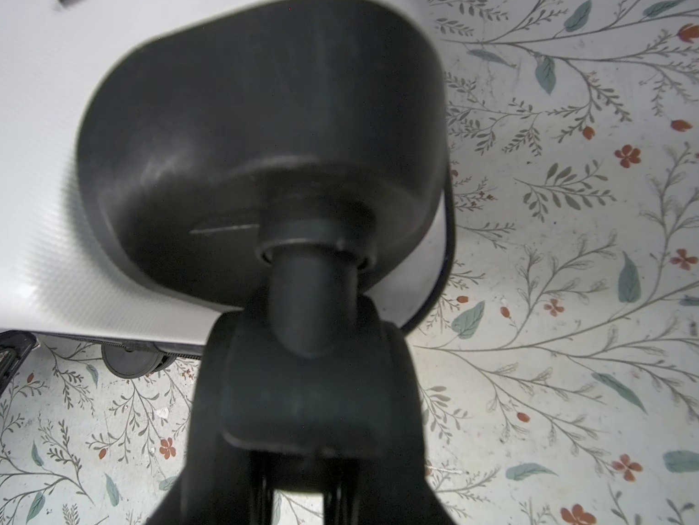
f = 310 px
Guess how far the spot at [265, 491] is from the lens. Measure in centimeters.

6.3 cm

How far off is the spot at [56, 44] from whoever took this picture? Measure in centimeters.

6.9 cm

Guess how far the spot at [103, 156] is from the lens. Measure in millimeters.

53 mm

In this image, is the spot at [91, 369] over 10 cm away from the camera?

yes

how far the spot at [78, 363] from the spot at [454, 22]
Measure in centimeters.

51.4 cm

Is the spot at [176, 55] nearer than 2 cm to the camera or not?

no

